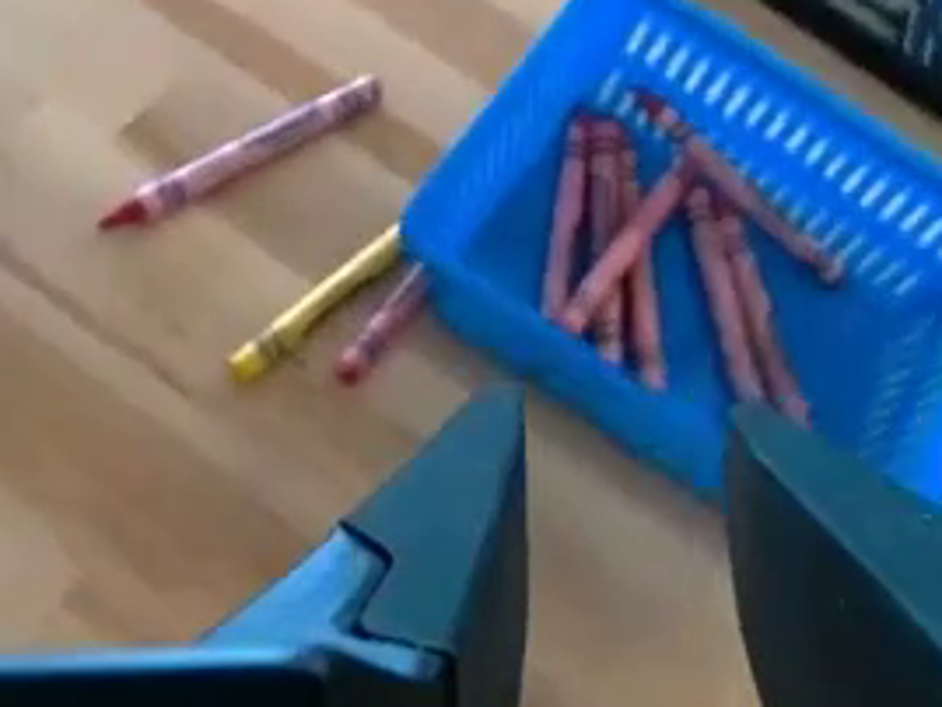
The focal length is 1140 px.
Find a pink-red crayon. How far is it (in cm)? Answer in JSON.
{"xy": [309, 120], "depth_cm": 34.6}
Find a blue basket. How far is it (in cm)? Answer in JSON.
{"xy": [894, 337], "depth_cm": 35.7}
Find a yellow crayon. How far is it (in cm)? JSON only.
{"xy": [264, 351], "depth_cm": 31.2}
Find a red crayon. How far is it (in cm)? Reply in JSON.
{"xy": [404, 302], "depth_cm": 32.8}
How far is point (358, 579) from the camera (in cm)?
6.8
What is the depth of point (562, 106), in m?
0.350
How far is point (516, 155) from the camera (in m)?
0.331
